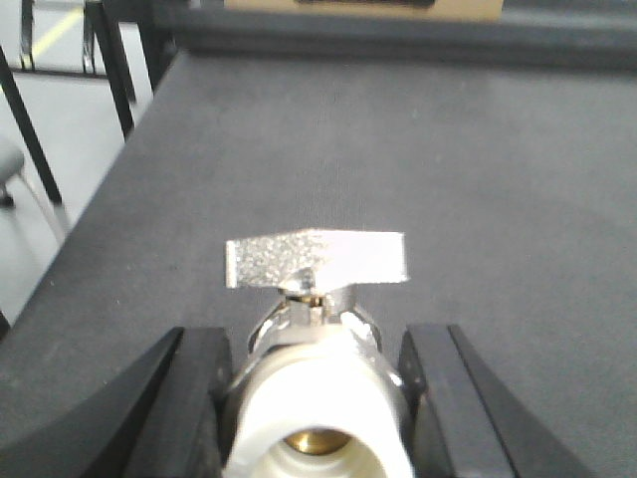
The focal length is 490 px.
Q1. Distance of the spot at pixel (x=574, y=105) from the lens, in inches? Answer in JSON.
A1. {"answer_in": 30.1}

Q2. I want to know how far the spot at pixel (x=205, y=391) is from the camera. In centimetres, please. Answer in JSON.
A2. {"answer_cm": 9.0}

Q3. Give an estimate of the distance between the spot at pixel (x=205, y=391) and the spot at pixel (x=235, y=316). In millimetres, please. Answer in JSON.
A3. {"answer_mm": 372}

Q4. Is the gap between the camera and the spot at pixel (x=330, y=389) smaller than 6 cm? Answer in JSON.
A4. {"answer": false}

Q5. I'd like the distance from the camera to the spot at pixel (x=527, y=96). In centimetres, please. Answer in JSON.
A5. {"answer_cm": 78.1}

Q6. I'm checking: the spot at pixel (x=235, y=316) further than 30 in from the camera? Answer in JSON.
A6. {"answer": false}

